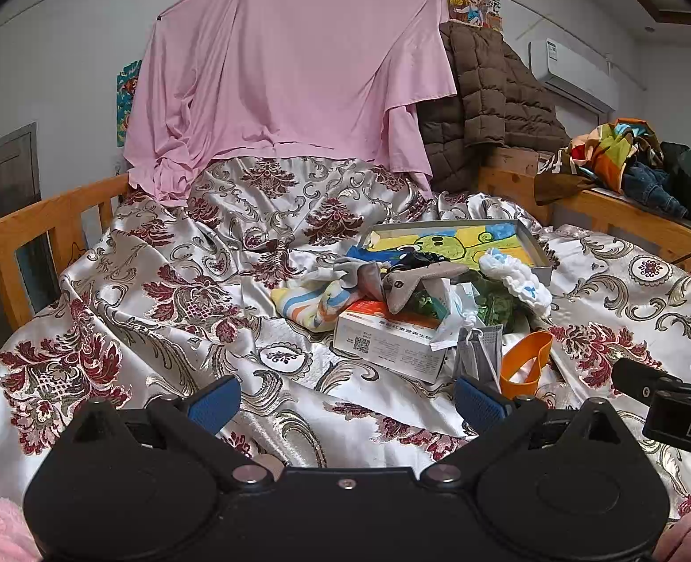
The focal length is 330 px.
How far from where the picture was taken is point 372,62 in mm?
1144

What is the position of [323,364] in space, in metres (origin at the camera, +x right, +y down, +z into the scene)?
(-0.022, 0.085, 0.331)

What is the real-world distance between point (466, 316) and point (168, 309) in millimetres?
334

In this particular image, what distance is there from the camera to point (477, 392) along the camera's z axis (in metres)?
0.113

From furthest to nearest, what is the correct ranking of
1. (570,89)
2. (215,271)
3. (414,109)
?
(570,89) > (414,109) > (215,271)

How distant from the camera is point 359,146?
3.963ft

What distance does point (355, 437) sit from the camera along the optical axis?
22.3cm

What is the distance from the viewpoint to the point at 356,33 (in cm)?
108.7

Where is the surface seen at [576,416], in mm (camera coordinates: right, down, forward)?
(68, 39, 73)

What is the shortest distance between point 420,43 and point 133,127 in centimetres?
109.9

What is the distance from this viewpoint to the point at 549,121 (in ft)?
3.014

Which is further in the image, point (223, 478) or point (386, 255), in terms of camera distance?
point (386, 255)

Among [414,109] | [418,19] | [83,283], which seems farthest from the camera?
[418,19]

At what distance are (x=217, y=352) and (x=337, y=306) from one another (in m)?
0.154

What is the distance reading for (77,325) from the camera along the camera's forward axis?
26.9 cm

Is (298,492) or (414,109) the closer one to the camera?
(298,492)

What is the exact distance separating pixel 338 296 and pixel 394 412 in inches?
6.16

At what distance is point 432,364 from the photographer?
33.8 cm

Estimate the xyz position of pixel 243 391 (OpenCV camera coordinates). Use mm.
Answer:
(-81, 87, 245)

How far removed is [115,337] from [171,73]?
47.73 inches

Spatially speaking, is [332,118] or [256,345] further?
[332,118]

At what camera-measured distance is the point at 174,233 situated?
0.601 meters

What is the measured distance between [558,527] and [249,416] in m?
0.233
